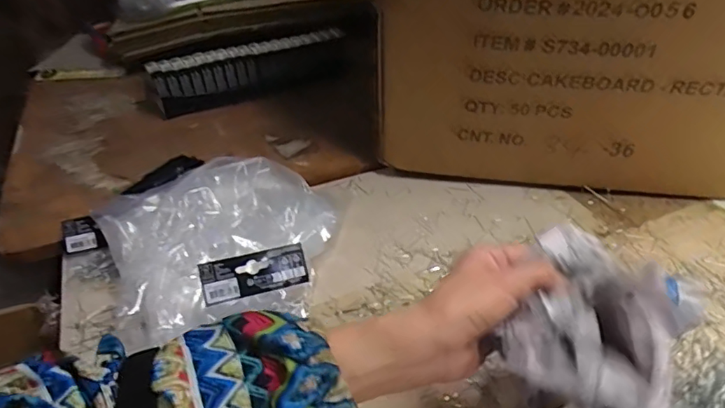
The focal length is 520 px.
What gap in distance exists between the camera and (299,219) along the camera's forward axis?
57.6cm

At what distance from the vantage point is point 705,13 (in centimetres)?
50.2

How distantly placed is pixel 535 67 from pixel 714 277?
0.28 metres

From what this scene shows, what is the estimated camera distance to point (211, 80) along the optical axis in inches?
32.10

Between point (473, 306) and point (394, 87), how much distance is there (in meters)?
0.37

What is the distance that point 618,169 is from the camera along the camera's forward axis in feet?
2.08

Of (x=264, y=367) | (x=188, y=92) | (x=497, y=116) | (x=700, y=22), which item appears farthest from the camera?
(x=188, y=92)

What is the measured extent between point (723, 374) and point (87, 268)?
1.878 ft

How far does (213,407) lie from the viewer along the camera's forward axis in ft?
0.98

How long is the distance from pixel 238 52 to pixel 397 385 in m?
0.66

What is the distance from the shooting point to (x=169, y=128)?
2.739ft

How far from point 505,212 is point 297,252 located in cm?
27.3

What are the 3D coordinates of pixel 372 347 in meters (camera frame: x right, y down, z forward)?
(0.006, 0.090, 0.329)

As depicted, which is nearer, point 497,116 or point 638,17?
point 638,17

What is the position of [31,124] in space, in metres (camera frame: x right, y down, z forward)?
(-0.546, -0.131, 0.864)

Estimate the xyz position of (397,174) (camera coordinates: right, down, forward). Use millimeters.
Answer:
(48, -41, 719)

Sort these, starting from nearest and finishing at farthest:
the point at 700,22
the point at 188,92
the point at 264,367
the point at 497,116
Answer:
the point at 264,367
the point at 700,22
the point at 497,116
the point at 188,92

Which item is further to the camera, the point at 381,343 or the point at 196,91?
the point at 196,91

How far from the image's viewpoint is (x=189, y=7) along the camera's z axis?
93.3 cm

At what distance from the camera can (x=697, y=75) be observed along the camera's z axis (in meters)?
0.54

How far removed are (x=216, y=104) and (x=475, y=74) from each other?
43.4 centimetres

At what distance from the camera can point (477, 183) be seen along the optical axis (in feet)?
2.27

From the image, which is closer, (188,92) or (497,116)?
(497,116)
